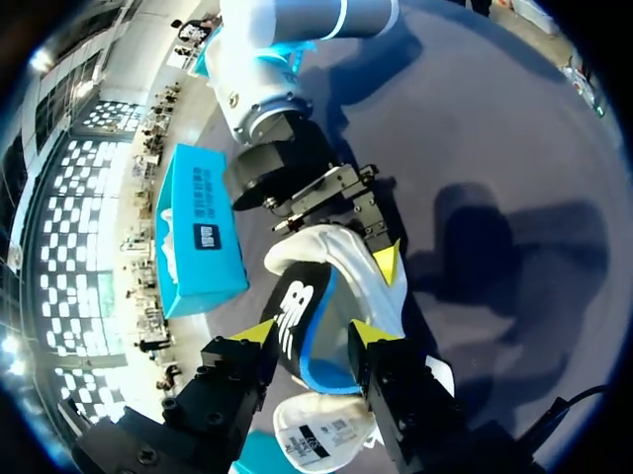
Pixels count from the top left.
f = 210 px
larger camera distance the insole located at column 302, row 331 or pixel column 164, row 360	Pixel column 164, row 360.
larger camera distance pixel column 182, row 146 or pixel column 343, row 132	Pixel column 182, row 146.
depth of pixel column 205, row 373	0.065 metres.
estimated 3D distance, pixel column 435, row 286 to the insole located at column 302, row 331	0.144 metres.
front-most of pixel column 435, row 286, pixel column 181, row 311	Pixel column 435, row 286.
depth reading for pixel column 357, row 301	0.147 metres.
